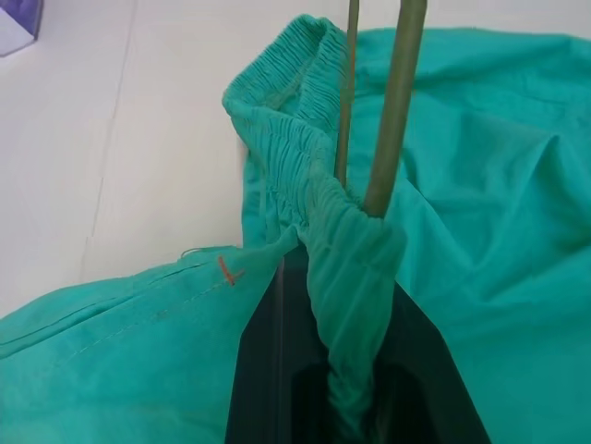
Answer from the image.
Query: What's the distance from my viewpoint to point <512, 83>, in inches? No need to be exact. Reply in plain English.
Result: From where the picture was taken, point <512, 83> is about 7 in away.
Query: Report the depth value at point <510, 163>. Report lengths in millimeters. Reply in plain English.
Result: The z-distance from the camera to point <510, 163> is 146 mm.
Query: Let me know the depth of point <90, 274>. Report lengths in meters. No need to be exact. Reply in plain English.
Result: Looking through the camera, point <90, 274> is about 0.22 m away.
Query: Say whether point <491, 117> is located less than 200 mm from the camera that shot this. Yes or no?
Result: yes
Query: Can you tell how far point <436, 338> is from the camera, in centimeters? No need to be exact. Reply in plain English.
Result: Along the camera's viewing axis, point <436, 338> is 6 cm out.
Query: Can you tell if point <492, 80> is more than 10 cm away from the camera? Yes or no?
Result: yes
